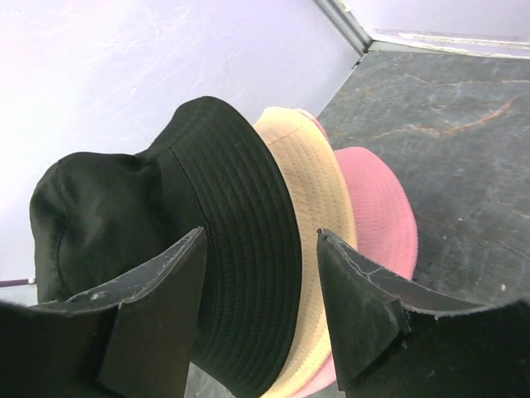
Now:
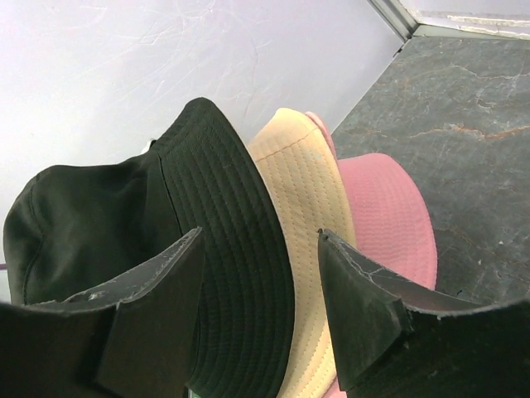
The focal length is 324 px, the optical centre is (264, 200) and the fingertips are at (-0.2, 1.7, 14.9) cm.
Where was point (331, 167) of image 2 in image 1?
[327, 151]
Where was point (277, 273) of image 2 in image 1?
[288, 242]
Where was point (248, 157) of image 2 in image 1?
[261, 141]
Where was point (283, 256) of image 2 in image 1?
[293, 227]
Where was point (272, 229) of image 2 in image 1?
[284, 204]
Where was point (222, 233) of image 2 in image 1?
[237, 201]
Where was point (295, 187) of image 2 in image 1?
[296, 170]
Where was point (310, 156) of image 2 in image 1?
[307, 143]
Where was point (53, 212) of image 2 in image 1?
[79, 190]
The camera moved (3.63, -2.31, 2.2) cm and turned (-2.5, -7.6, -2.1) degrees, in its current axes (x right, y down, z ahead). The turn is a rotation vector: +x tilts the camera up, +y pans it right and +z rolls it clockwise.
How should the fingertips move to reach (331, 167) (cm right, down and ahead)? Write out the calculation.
Same point in image 1: (327, 151)
Lens distortion: small
With the camera's turn undone = (327, 151) rotated by (2.5, 7.6, 2.1) degrees = (376, 138)
Parallax in x = 376 - 331 = 45 px
Pixels from centre = 376 - 264 = 112 px
Depth = (focal length * move right - pixels from centre * move ahead) / parallax = (324 * 3.63 - 112 * 2.2) / 45 = (1176.12 - 246.4) / 45 = 929.72 / 45 = 20.7 cm
Right of the camera = (x - centre x) * depth / focal length = (331 - 264) * 20.7 / 324 = 4.3 cm
Down from the camera = (y - centre y) * depth / focal length = (167 - 200) * 20.7 / 324 = -2.1 cm
Offset = (right, down, depth) - fingertips = (4.3, -2.1, 20.7) - (-0.2, 1.7, 14.9) = (4.5, -3.8, 5.8) cm
Is that point where the fingertips would close? no
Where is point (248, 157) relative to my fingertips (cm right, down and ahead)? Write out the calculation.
Same point in image 1: (261, 141)
Lens distortion: small
With the camera's turn undone = (261, 141) rotated by (2.5, 7.6, 2.1) degrees = (307, 126)
Parallax in x = 307 - 248 = 59 px
Pixels from centre = 307 - 264 = 43 px
Depth = (focal length * move right - pixels from centre * move ahead) / parallax = (324 * 3.63 - 43 * 2.2) / 59 = (1176.12 - 94.6) / 59 = 1081.52 / 59 = 18.3 cm
Right of the camera = (x - centre x) * depth / focal length = (248 - 264) * 18.3 / 324 = -0.9 cm
Down from the camera = (y - centre y) * depth / focal length = (157 - 200) * 18.3 / 324 = -2.4 cm
Offset = (right, down, depth) - fingertips = (-0.9, -2.4, 18.3) - (-0.2, 1.7, 14.9) = (-0.7, -4.1, 3.4) cm
Is that point where the fingertips would close? no
